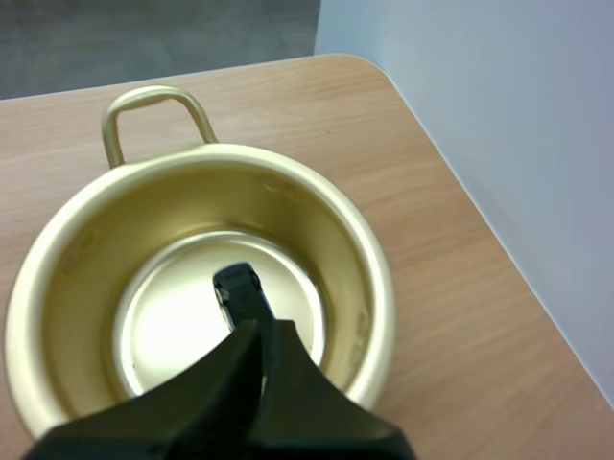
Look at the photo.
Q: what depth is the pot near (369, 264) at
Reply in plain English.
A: The camera is 18.4 cm from the pot near (369, 264).
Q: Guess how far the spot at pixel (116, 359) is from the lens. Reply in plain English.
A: About 18.9 cm from the camera.
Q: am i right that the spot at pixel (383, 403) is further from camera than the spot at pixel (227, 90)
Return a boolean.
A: False
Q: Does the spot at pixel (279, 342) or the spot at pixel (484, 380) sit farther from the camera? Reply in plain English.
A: It would be the spot at pixel (484, 380).
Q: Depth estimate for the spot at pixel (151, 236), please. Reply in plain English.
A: Looks like 21.2 cm.
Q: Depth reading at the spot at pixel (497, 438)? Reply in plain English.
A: The camera is 22.1 cm from the spot at pixel (497, 438).
